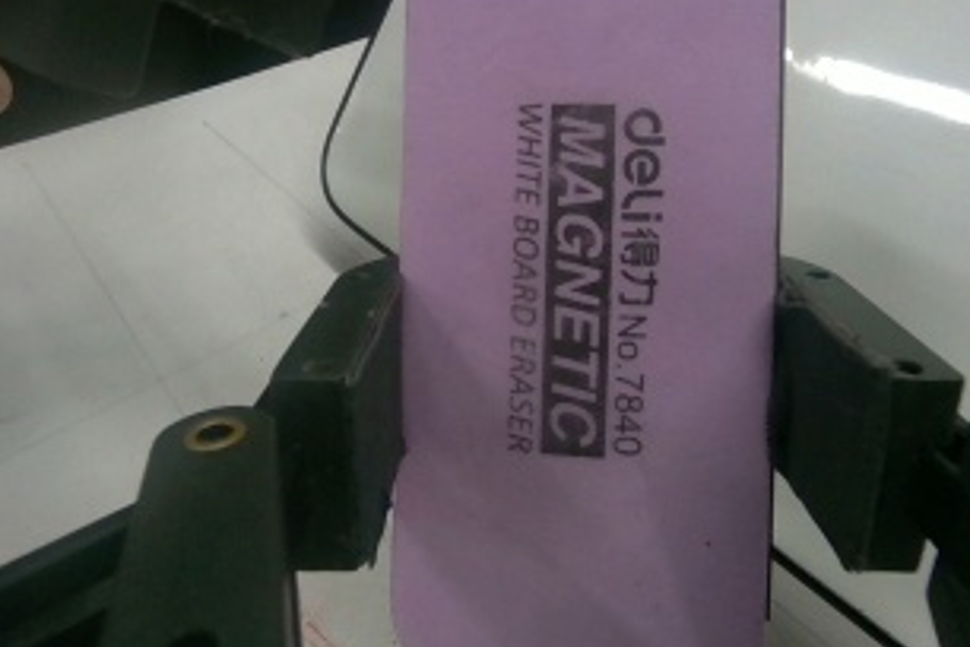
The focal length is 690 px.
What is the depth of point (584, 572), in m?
0.09
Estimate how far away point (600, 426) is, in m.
0.08
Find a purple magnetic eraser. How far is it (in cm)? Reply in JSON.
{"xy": [591, 144], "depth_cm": 8.0}
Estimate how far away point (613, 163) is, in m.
0.08
